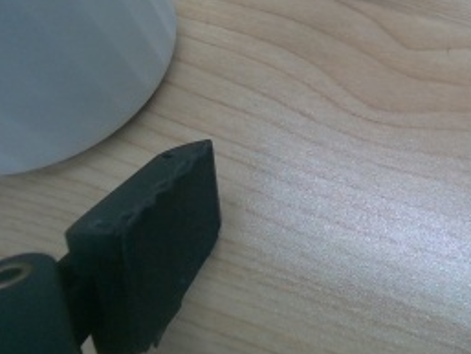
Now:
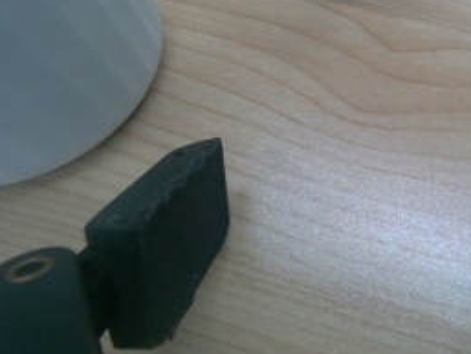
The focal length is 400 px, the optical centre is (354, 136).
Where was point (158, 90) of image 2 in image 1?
[171, 82]
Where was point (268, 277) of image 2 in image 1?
[278, 273]
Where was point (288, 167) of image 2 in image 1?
[300, 163]
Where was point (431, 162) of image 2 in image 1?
[444, 162]
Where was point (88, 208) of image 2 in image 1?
[100, 198]
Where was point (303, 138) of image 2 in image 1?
[315, 134]
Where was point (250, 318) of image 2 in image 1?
[259, 313]
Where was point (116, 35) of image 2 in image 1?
[131, 26]
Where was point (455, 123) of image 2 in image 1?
[469, 123]
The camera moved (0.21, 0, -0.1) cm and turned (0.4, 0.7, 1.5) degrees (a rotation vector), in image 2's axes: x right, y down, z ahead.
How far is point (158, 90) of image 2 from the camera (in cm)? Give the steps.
Match in image 1: (171, 82)
Lens distortion: small
Without the rotation = (171, 82) rotated by (-0.4, -0.7, -1.5) degrees = (164, 89)
Disparity in x = 164 - 158 = 6 px, too small to triangulate
Depth by eye: about 12.2 cm
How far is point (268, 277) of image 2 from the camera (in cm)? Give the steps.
Match in image 1: (278, 273)
Lens distortion: small
Without the rotation = (278, 273) rotated by (-0.4, -0.7, -1.5) degrees = (276, 278)
Disparity in x = 276 - 268 = 8 px, too small to triangulate
Depth by eye: about 9.5 cm
